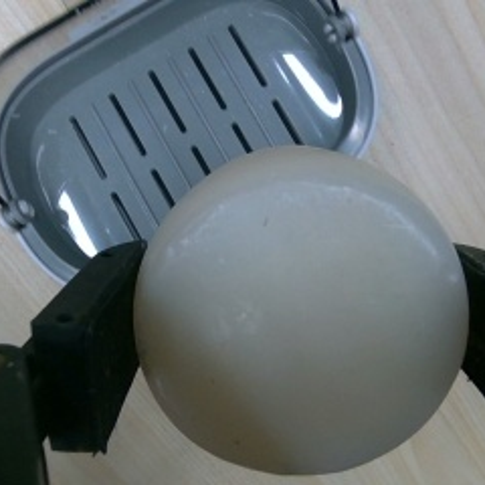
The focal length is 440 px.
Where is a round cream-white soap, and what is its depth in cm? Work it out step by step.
Location: (304, 306)
Edges: (136, 311), (467, 311)
Size in pixels = 467 − 136 = 331 px
Actual size ≈ 6.1 cm
Depth = focal length × actual size ÷ size in pixels = 440 × 6.1 ÷ 331 = 8.1 cm
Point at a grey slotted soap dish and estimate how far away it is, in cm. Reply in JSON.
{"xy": [199, 110], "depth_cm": 15.5}
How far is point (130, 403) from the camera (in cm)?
21.7
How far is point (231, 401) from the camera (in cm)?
8.1
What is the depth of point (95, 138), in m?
0.151
